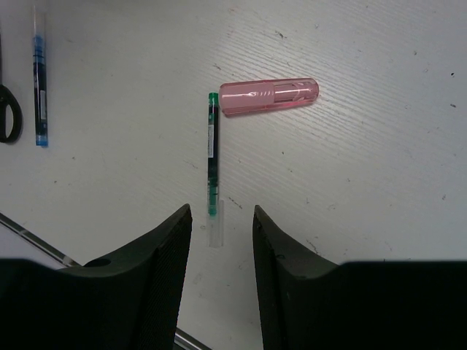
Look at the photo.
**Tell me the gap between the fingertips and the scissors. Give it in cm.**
Approximately 30.5 centimetres.

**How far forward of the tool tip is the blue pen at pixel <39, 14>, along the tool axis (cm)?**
Approximately 23.7 centimetres.

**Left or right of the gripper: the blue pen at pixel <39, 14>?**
Left.

